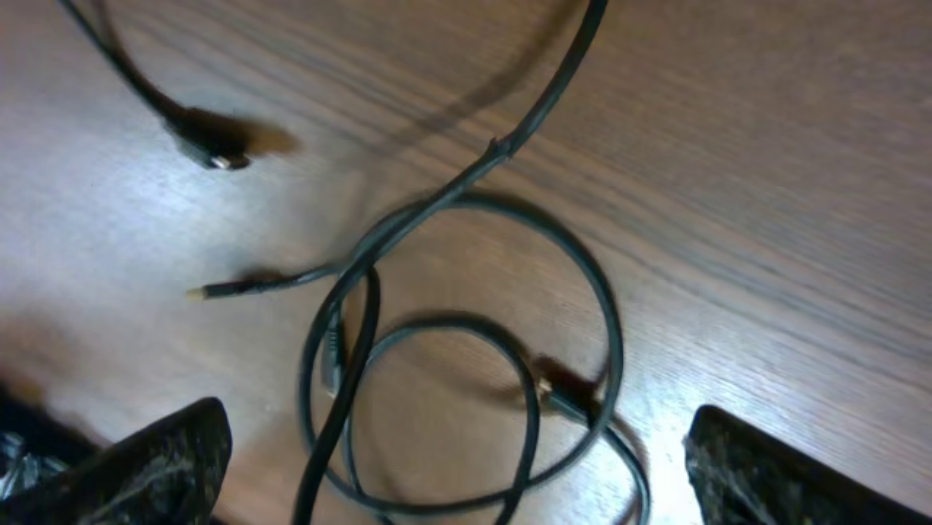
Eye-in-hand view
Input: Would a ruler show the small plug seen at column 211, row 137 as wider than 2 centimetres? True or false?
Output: true
